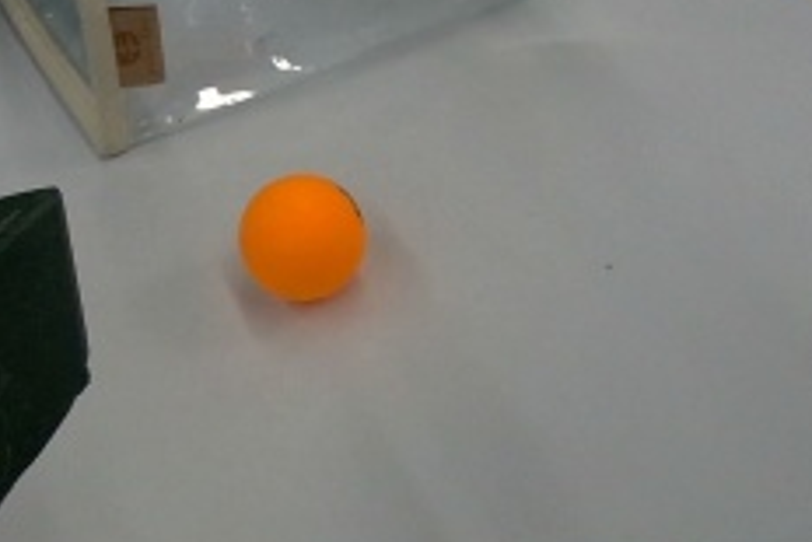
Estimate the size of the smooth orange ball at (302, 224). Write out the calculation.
Real span ≈ 3.9 cm
Opposite edges: (302, 176), (302, 302)
Span in pixels = 302 - 176 = 126 px
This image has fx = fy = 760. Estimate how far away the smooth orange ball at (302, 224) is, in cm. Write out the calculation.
Distance = focal length × real span / span in pixels = 760 × 3.9 / 126 = 23.5 cm
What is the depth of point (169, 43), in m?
0.358
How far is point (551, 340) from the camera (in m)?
0.240
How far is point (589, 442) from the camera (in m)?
0.215
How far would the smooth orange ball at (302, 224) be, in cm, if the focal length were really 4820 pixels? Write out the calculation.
Distance = focal length × real span / span in pixels = 4820 × 3.9 / 126 = 149.2 cm
